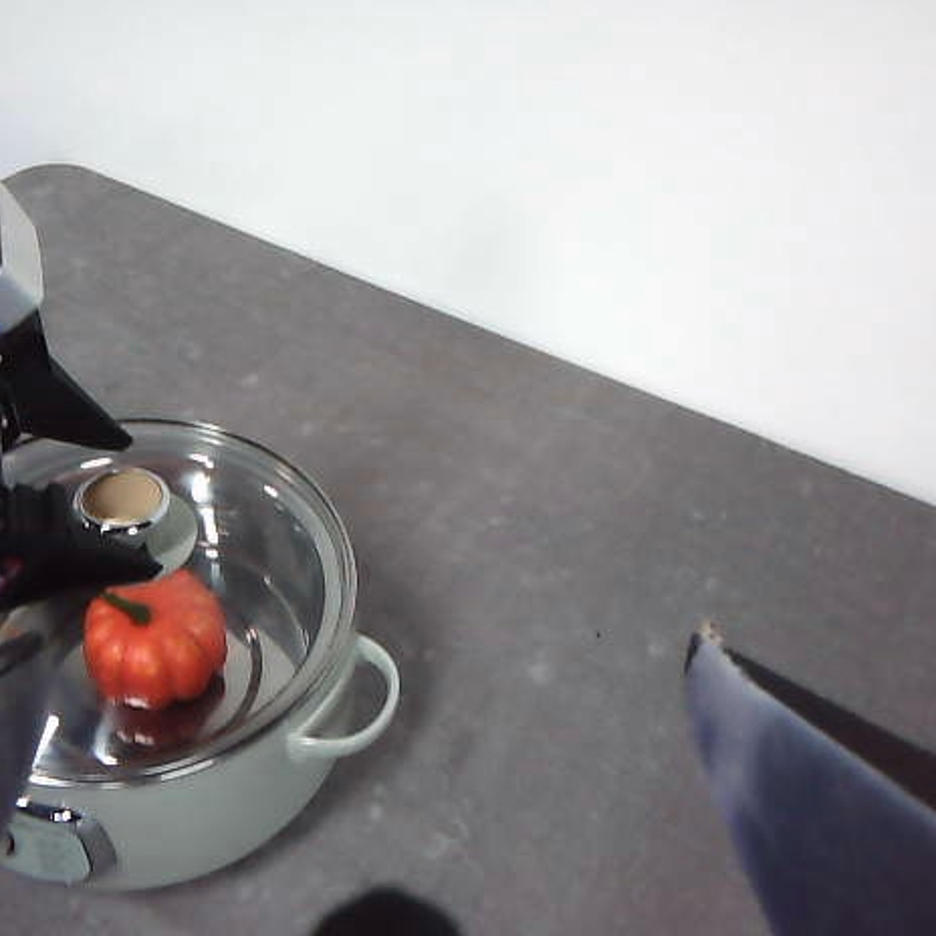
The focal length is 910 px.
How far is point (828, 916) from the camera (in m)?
0.098
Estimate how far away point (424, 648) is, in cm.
63.1
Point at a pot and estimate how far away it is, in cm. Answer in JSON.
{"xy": [142, 797], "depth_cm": 41.2}
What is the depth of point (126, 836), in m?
0.431
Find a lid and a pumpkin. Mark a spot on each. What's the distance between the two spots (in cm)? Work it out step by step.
Lid: pixel (271, 545), depth ≈ 56.2 cm
Pumpkin: pixel (156, 634), depth ≈ 49.3 cm
Difference across the image ≈ 6.9 cm
Depth difference = 56.2 - 49.3 = 6.9 cm
Total distance = √(difference across the image² + depth difference²) = √(6.9² + 6.9²) = 9.8 cm
